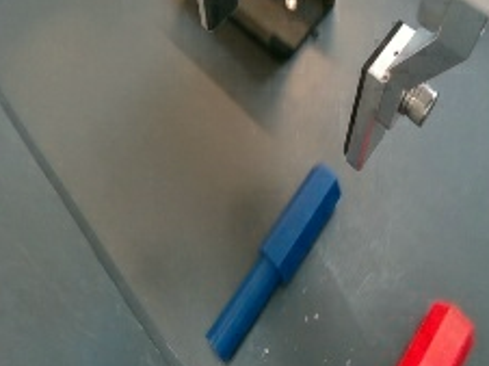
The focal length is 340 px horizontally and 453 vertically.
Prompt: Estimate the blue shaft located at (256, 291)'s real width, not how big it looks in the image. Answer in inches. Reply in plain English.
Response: Just about 0.6 in.

